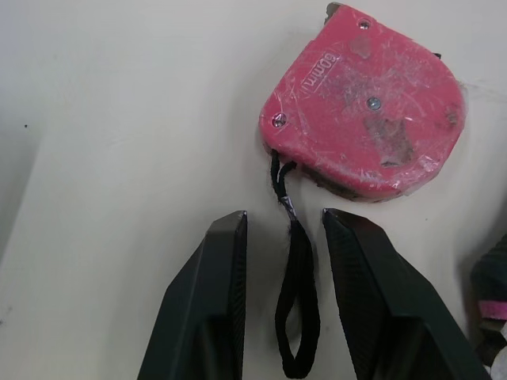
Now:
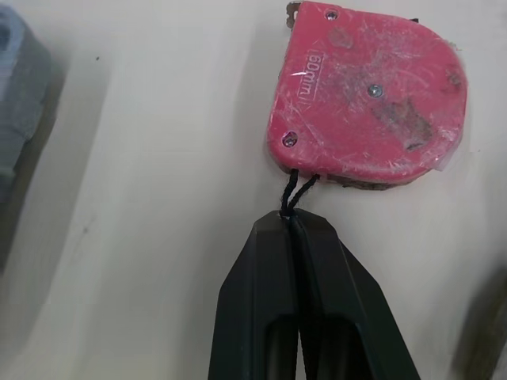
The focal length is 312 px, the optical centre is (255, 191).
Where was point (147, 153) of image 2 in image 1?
[82, 224]
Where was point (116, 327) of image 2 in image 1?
out of view
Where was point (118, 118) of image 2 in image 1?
[52, 185]
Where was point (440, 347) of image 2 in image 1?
out of view
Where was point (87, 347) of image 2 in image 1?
out of view
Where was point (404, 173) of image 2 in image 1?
moved
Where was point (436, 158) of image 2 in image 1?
moved
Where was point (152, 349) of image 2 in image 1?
out of view
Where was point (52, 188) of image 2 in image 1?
out of view
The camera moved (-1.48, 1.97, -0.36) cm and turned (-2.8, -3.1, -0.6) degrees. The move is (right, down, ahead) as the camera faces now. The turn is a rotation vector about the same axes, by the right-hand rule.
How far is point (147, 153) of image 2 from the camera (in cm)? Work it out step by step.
Same point in image 1: (82, 224)
Lens distortion: small
Without the rotation = (82, 224) rotated by (2.8, 3.1, 0.6) degrees = (104, 206)
Parallax in y = 206 - 153 = 53 px
Pixels from centre = 206 - 191 = 15 px
Depth = (focal length · move down - pixels from centre · move ahead) / parallax = (312 · 1.97 - 15 · (-0.36)) / 53 = (614.64 - (-5.4)) / 53 = 620.04 / 53 = 11.7 cm
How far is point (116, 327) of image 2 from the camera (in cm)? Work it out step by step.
Same point in image 1: out of view, so can't triangulate
Depth by eye ≈ 9.9 cm
